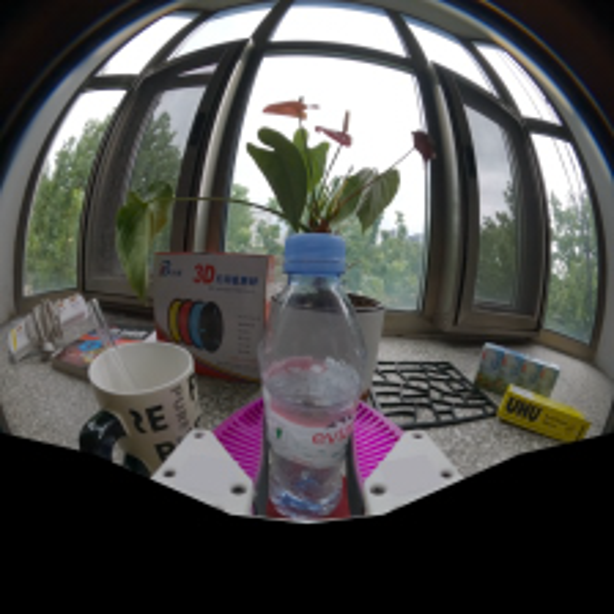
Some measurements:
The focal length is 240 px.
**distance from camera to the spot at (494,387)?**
0.341 metres

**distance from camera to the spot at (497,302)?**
0.698 metres

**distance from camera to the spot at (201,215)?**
0.581 metres

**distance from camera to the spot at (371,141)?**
0.613 metres

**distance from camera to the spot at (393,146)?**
0.616 metres

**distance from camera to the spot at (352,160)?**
0.629 metres

